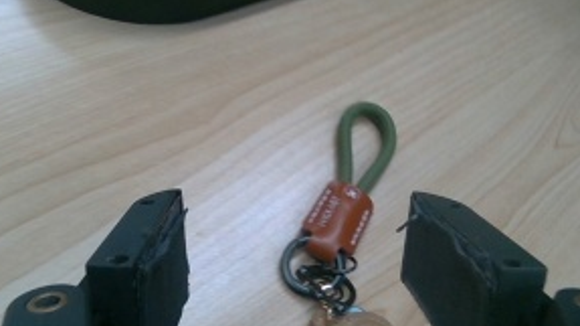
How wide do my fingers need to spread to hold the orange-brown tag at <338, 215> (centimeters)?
2.4 cm
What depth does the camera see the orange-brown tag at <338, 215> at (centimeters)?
19.3 cm
